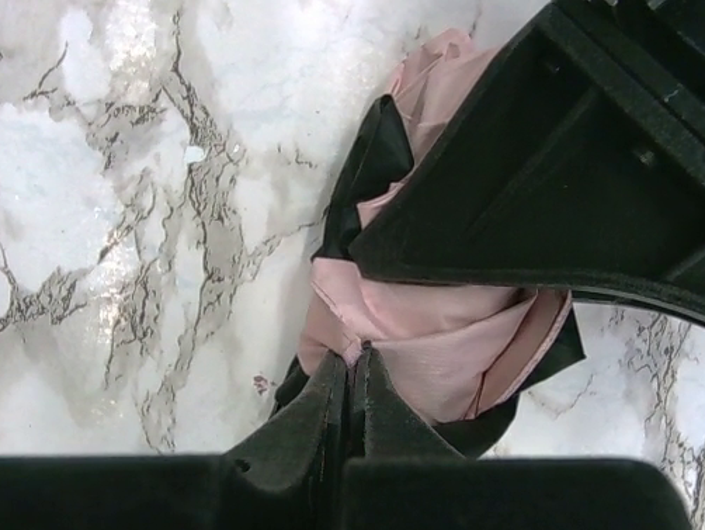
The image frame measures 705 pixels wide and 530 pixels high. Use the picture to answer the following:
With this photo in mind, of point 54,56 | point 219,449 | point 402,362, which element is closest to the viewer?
point 402,362

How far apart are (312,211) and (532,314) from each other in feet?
0.27

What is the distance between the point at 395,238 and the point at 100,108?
10.5 centimetres

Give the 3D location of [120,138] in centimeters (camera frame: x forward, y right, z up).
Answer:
(18.2, -7.5, 4.0)

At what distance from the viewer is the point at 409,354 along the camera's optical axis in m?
0.15

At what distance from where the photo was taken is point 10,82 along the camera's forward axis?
0.17 metres

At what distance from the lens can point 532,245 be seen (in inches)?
5.05

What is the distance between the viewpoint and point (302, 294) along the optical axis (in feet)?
0.65

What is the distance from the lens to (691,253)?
105mm

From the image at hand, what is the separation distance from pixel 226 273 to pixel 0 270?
2.80 inches

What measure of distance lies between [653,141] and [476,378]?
79 mm

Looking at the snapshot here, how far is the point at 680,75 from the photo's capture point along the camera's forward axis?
0.11 meters

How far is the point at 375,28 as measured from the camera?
7.42 inches

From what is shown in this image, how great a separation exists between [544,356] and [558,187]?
4.9 cm

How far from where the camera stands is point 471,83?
146 millimetres

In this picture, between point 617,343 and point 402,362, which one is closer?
point 402,362

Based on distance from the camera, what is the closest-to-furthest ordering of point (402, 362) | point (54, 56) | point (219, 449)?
point (402, 362) < point (54, 56) < point (219, 449)

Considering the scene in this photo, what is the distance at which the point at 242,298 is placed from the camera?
7.64 inches

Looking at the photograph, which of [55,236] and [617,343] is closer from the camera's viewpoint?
[55,236]

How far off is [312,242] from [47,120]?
92 mm

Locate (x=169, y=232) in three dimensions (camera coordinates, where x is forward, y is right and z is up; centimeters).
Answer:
(18.8, -6.1, 1.1)

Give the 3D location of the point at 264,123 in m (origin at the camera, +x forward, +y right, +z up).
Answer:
(0.188, -0.029, 0.047)

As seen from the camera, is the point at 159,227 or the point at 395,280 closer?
the point at 395,280
